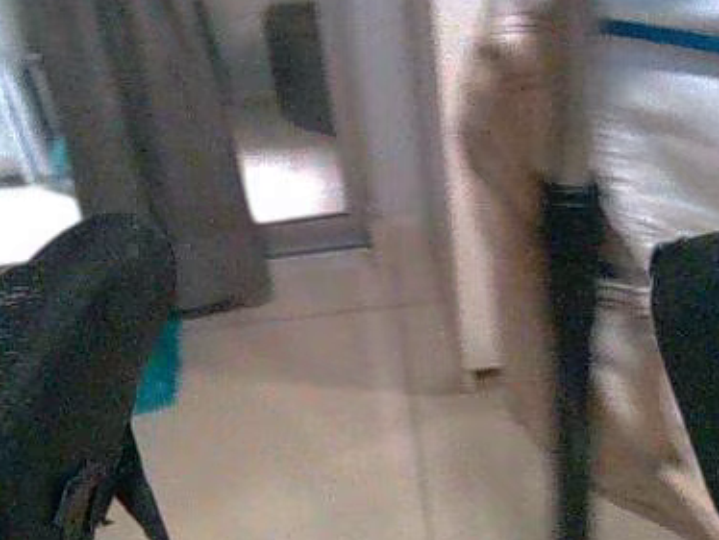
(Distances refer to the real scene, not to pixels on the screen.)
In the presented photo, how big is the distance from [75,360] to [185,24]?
3.704 feet

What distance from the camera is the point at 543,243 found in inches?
12.86

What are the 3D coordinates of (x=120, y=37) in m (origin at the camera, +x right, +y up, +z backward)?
(-0.343, 0.334, -1.099)

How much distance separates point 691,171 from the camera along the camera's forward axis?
38.6cm

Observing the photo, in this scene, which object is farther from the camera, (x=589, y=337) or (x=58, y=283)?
(x=589, y=337)

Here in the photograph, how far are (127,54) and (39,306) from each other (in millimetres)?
1128

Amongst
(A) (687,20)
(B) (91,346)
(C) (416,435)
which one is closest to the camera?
(B) (91,346)

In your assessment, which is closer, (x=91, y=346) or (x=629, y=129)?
(x=91, y=346)

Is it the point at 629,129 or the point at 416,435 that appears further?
the point at 416,435

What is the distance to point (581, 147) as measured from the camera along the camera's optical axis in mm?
295

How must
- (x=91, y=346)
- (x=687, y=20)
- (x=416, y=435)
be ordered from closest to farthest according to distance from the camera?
(x=91, y=346) → (x=687, y=20) → (x=416, y=435)

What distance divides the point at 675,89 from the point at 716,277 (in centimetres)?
31.5

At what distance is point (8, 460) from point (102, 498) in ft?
0.059

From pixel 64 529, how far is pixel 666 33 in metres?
0.351

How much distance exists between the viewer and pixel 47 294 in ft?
0.248

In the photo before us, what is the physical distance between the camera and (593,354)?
36.0 cm

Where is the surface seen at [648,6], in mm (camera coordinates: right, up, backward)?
(132, 120, -350)

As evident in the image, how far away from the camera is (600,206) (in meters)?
0.312

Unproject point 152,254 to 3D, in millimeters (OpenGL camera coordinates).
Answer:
(-24, 2, -93)

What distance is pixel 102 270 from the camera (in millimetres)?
81

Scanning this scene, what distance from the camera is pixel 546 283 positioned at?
33.9 cm

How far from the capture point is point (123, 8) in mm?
1075

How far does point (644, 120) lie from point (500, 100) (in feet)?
0.233
